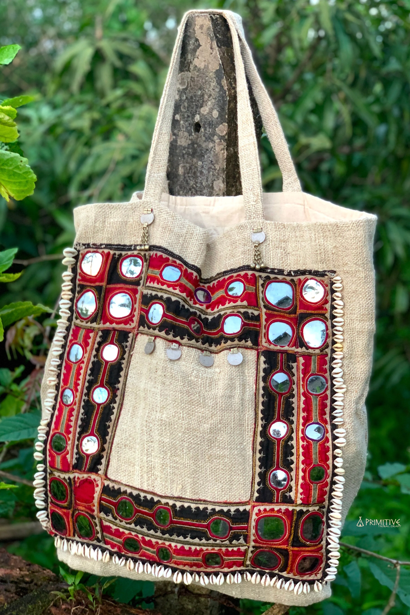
How far does the bag handle near 243,127 extend at its longest?
[a] 15.5 centimetres
[b] 26.2 centimetres
b
Planning a pinch grasp: is the woven hemp tote bag near 211,377 narrower than the 20 centimetres finger gap?
[a] Yes
[b] No
b
How long is the woven hemp tote bag near 211,377 at its longest point?
[a] 143.6 centimetres
[b] 66.0 centimetres
b
Measure longest side of the hanging coin charm near 145,224.
[a] 3.4 centimetres
[b] 5.0 centimetres
b
How far from the camera would you say the bag handle near 243,127 is?
[a] 206.0 centimetres
[b] 106.9 centimetres
b
